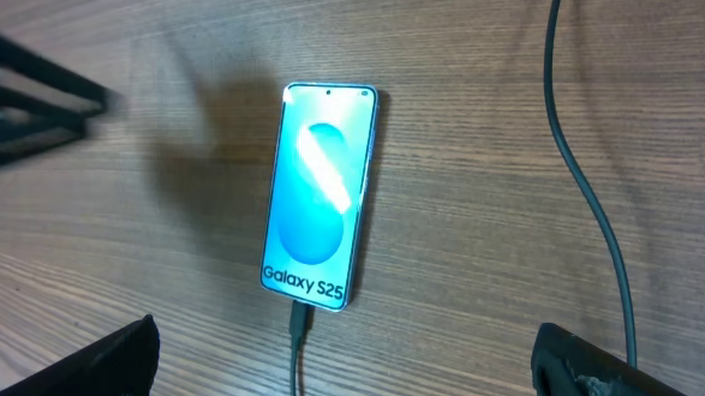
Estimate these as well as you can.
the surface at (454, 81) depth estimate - 23.4 cm
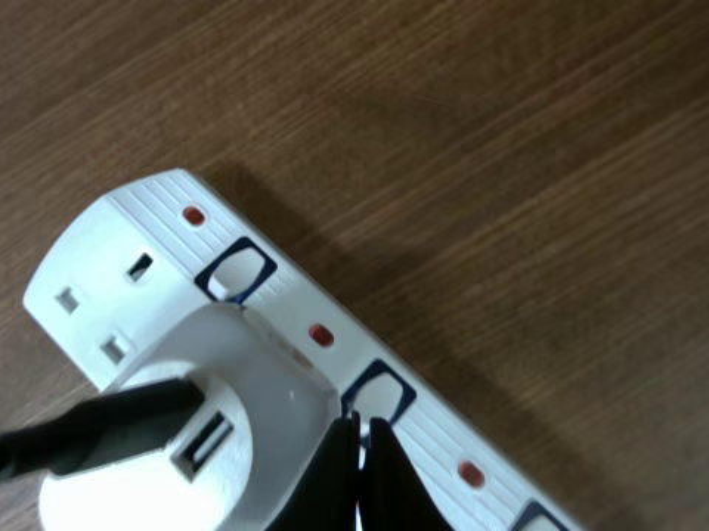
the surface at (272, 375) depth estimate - 10.6 cm
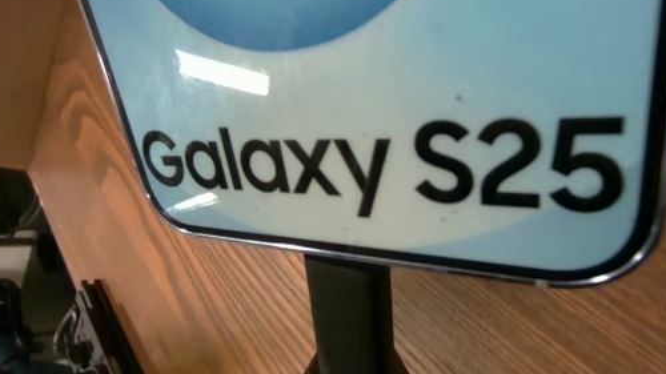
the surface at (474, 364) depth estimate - 18.6 cm
